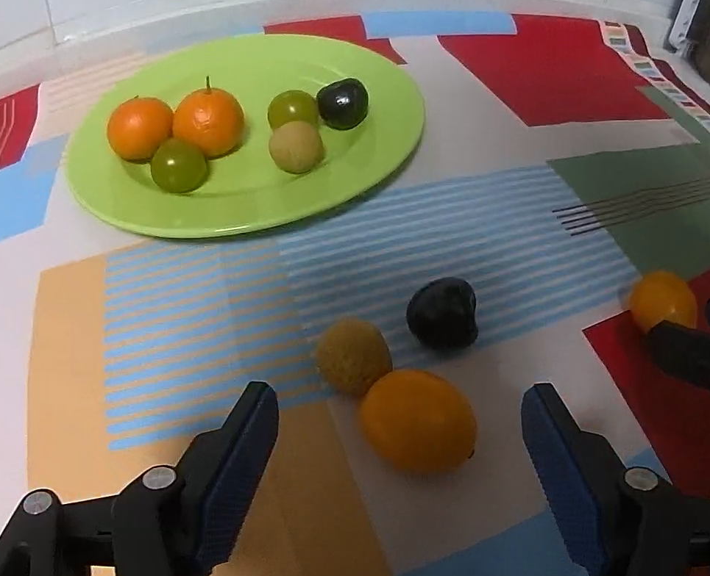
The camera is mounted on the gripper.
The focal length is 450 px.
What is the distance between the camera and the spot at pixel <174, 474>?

About 8 cm.

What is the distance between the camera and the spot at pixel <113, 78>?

About 30 cm.

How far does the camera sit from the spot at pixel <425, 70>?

About 32 cm.

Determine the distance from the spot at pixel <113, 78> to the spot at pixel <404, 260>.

About 29 cm.

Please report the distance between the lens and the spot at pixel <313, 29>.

About 33 cm.

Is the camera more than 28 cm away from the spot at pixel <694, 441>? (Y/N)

N.

